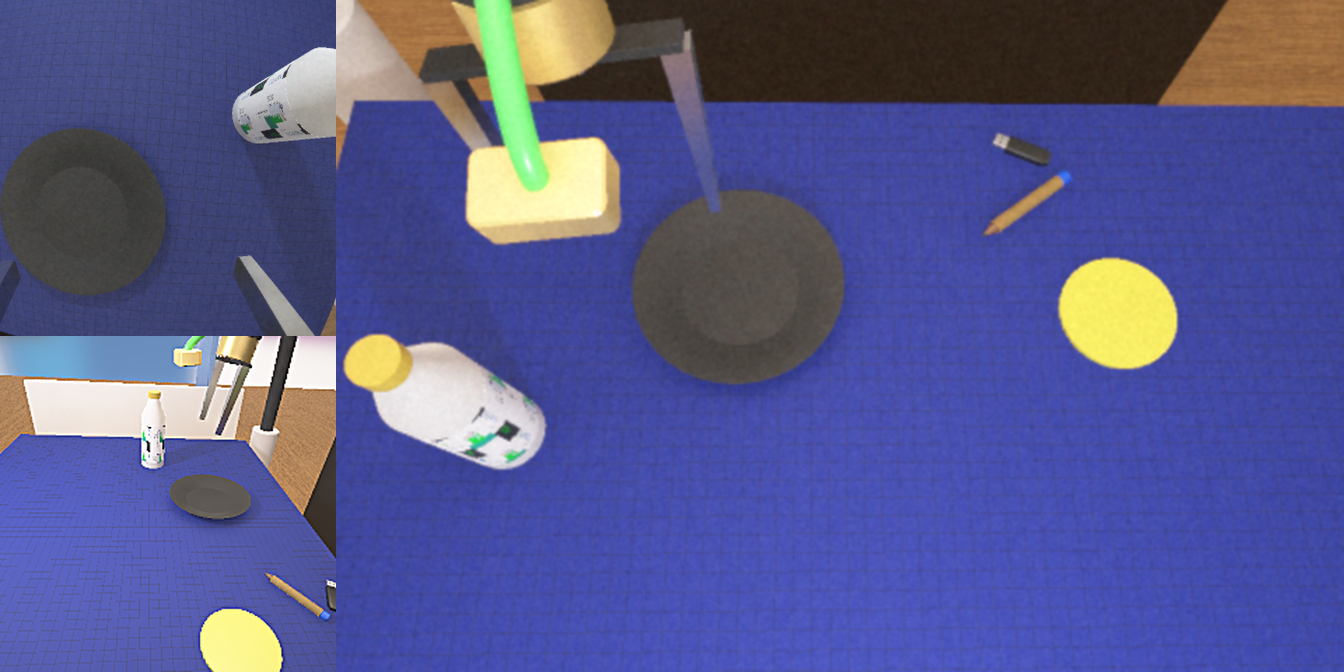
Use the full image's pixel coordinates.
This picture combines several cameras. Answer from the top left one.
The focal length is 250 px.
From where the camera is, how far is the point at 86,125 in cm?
24.9

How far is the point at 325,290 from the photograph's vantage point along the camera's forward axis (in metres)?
0.289

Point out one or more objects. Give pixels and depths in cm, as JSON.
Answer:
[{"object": "plate", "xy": [83, 211], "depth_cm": 24.8}, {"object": "bottle", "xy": [322, 94], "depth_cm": 12.5}]

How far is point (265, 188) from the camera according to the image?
27.1cm

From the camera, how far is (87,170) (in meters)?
0.247

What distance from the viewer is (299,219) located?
0.910 ft

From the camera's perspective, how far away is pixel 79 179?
0.247 m

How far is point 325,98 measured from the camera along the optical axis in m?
0.124

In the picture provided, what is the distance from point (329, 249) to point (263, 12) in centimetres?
31.2

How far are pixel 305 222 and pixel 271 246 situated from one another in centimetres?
5.3

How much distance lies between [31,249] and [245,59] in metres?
0.316

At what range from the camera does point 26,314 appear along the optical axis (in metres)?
0.250

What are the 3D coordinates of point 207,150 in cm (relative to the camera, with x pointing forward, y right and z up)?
(26.2, 4.1, 1.8)

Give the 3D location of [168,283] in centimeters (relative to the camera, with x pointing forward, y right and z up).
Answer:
(26.5, 0.3, -12.8)
